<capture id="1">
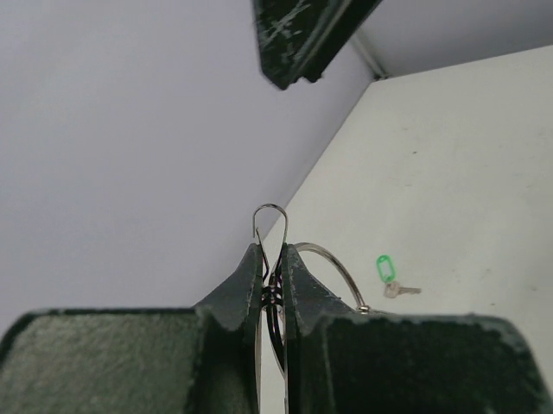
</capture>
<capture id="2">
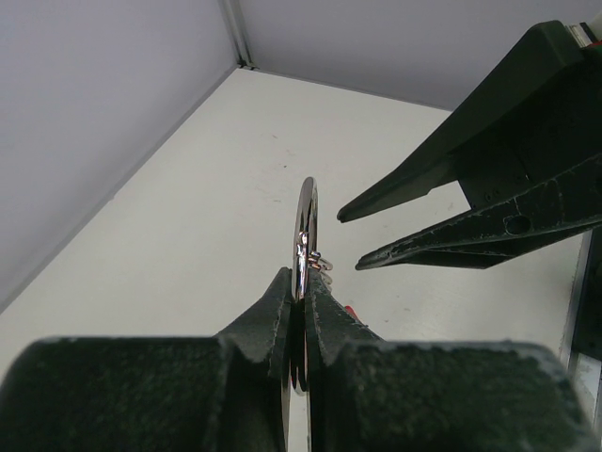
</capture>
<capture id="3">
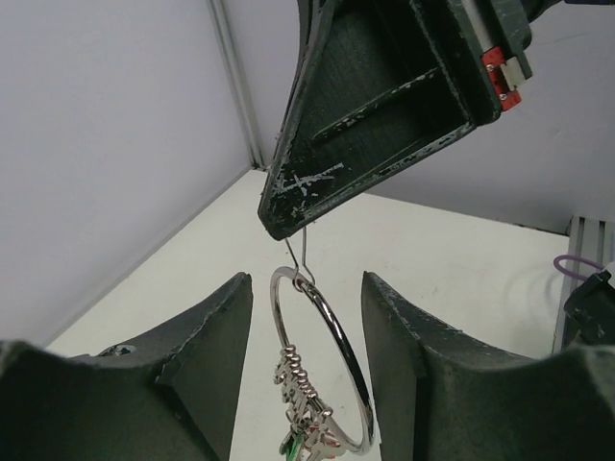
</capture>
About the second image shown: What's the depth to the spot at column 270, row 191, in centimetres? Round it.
61
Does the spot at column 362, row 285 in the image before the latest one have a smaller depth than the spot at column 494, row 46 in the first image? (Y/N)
Y.
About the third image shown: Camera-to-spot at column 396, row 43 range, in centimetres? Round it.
13
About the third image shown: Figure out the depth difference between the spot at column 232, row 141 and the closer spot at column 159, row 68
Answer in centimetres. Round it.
22
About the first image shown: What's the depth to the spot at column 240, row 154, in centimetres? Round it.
75
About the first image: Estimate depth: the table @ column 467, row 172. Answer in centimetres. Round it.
50
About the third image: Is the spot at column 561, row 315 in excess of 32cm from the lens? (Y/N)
Y.
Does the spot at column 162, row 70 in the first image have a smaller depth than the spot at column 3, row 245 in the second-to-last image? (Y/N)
N.
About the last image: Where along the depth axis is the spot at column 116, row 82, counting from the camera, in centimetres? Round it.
65
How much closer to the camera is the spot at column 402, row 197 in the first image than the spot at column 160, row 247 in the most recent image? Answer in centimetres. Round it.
22
